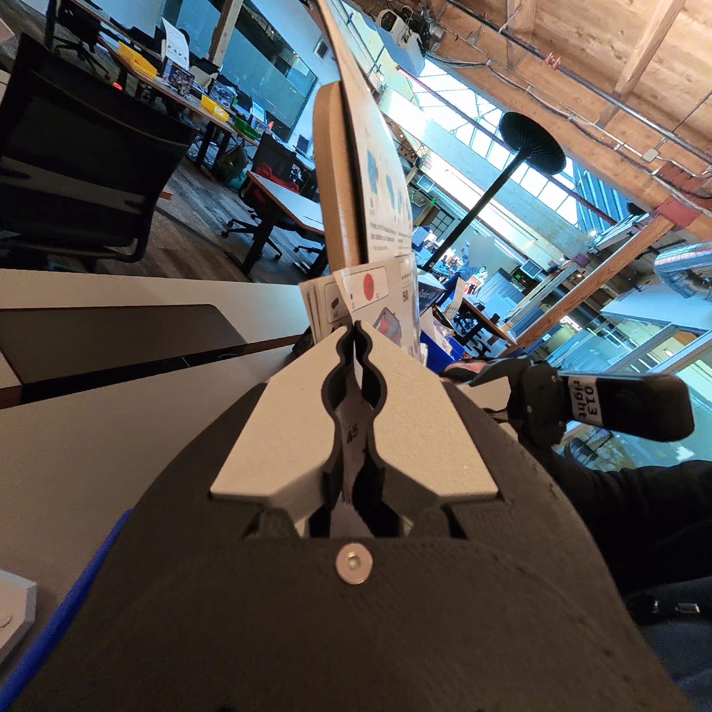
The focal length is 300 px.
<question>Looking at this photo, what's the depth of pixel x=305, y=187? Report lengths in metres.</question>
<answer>4.506</answer>
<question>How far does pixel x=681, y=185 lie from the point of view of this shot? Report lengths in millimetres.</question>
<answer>3121</answer>
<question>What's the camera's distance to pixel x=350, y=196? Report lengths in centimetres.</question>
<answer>15.5</answer>
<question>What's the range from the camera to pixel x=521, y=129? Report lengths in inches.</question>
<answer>56.3</answer>
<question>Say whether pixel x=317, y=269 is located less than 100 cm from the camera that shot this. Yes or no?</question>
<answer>no</answer>
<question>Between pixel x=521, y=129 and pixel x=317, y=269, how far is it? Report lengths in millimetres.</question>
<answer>2250</answer>
